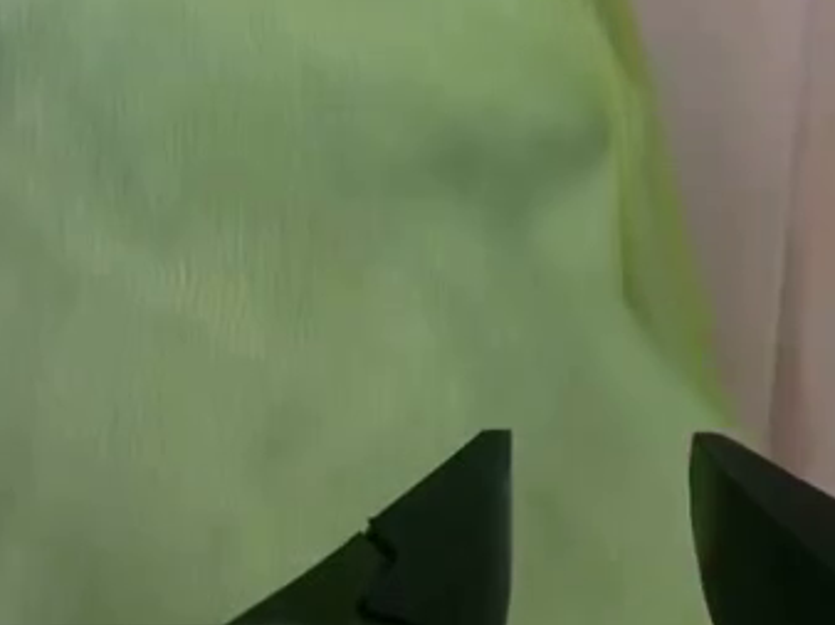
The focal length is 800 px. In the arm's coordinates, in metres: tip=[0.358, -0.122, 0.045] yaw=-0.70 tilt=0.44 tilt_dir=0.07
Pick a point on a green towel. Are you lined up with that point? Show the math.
Green towel: at (208, 208)
Where the gripper would land: (523, 423)
Error right in the picture ~ -0.052 m
Error up in the picture ~ 0.037 m
Picture right, in the arm's axes = (cos(yaw), sin(yaw)) = (cos(-0.70), sin(-0.70)) = (0.765, -0.644)
Picture up, in the arm's axes = (-sin(yaw), cos(yaw)) = (0.644, 0.765)
Move = error right * picture right + error up * picture up = -0.052 * (0.765, -0.644) + 0.037 * (0.644, 0.765) = (-0.016, 0.062) m
Goal = tip + move = (0.358, -0.122) + (-0.016, 0.062) = (0.342, -0.060) m
Distance to move = sqrt((-0.016)**2 + 0.062**2) = 0.064 m
Lined up (within 0.02 m)? 0.064 >= 0.02, so no
